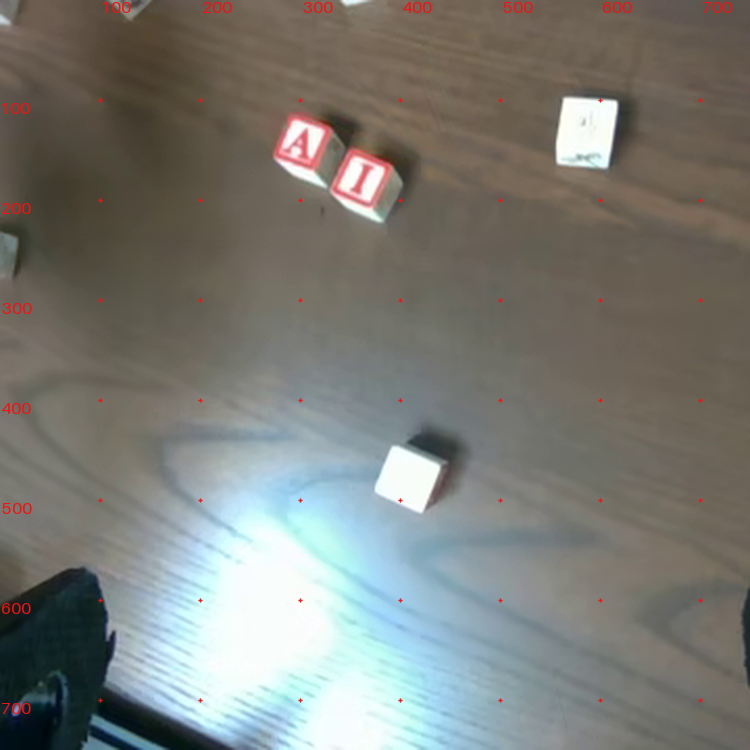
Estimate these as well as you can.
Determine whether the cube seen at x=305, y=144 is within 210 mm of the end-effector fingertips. no
